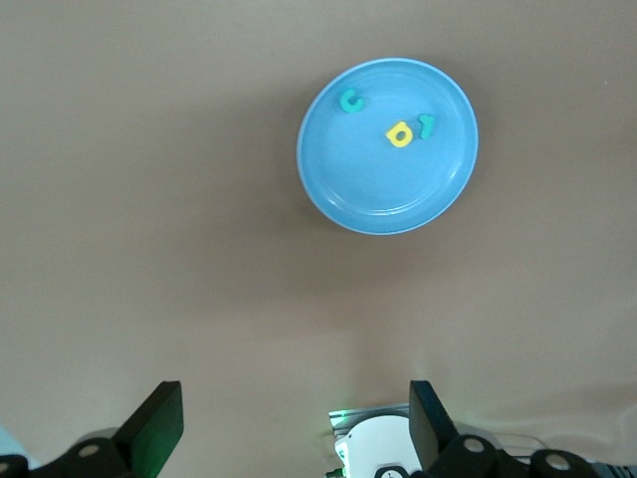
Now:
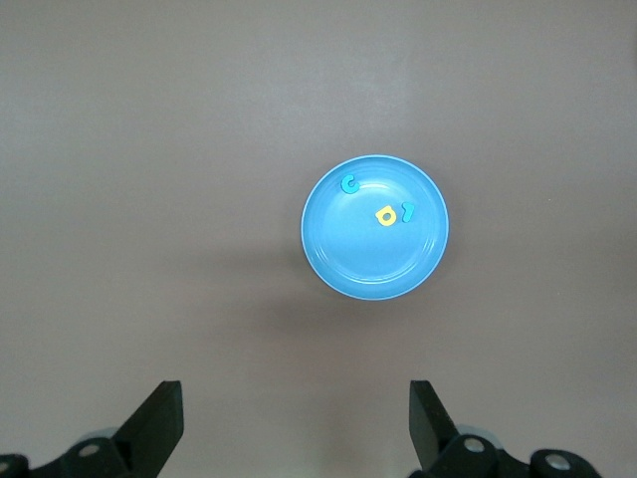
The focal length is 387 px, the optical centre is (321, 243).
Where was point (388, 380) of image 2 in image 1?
[412, 306]
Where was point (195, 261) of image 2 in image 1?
[183, 216]
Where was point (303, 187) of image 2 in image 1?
[292, 112]
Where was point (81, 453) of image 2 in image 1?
on the gripper
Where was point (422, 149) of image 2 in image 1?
[440, 39]
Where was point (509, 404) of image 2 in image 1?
[539, 312]
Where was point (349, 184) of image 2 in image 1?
[350, 101]
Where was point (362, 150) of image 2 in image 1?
[362, 52]
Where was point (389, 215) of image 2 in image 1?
[404, 133]
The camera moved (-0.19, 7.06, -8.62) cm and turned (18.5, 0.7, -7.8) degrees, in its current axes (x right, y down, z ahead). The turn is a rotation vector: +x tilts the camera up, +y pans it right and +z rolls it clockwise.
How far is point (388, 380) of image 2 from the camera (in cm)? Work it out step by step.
Same point in image 1: (412, 306)
Lens distortion: small
With the camera's turn undone = (412, 306) rotated by (-18.5, -0.7, 7.8) degrees = (398, 459)
Disparity in y = 459 - 380 = 79 px
Pixels from centre = 459 - 243 = 216 px
Depth = (focal length * move down - pixels from centre * move ahead) / disparity = (387 * 7.06 - 216 * (-8.62)) / 79 = (2732.22 - (-1861.92)) / 79 = 4594.14 / 79 = 58.2 cm
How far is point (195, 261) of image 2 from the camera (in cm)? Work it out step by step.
Same point in image 1: (183, 216)
Lens distortion: small
With the camera's turn undone = (183, 216) rotated by (-18.5, -0.7, 7.8) degrees = (171, 323)
Disparity in y = 323 - 261 = 62 px
Pixels from centre = 323 - 243 = 80 px
Depth = (focal length * move down - pixels from centre * move ahead) / disparity = (387 * 7.06 - 80 * (-8.62)) / 62 = (2732.22 - (-689.6)) / 62 = 3421.82 / 62 = 55.2 cm
